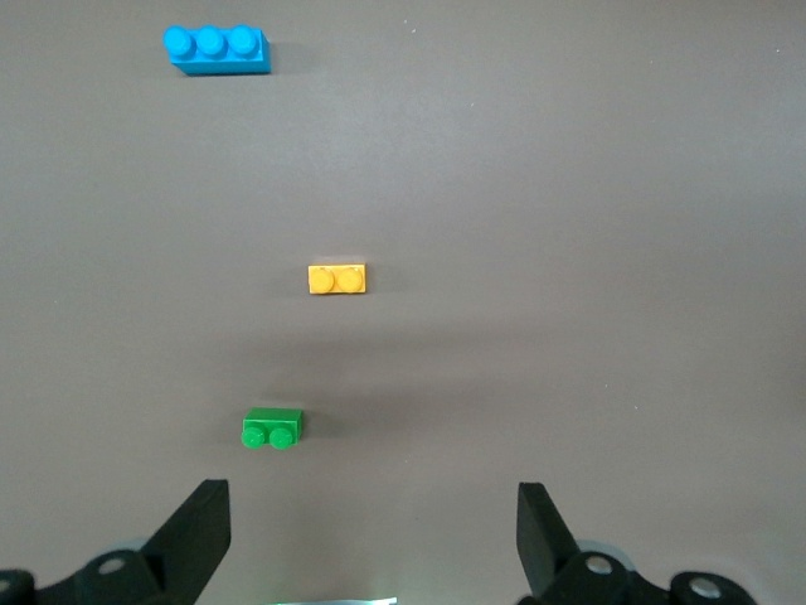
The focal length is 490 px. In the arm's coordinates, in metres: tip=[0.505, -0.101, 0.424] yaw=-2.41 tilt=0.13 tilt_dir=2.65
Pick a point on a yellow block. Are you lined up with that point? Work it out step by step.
Yellow block: at (325, 277)
Going straight down, the gripper lands at: (381, 284)
Gap right in the image ≈ -0.061 m
Gap up in the image ≈ 0.016 m
Image right, in the arm's axes = (cos(yaw), sin(yaw)) = (cos(-2.41), sin(-2.41)) = (-0.744, -0.668)
Image up, in the arm's axes = (-sin(yaw), cos(yaw)) = (0.668, -0.744)
Move = gap right × image right + gap up × image up = -0.061 × (-0.744, -0.668) + 0.016 × (0.668, -0.744) = (0.056, 0.029) m
Target = tip + move = (0.505, -0.101) + (0.056, 0.029) = (0.561, -0.072) m
Length of the move = √(0.056² + 0.029²) = 0.063 m
Lined up (within 0.02 m)? 0.063 ≥ 0.02, so no
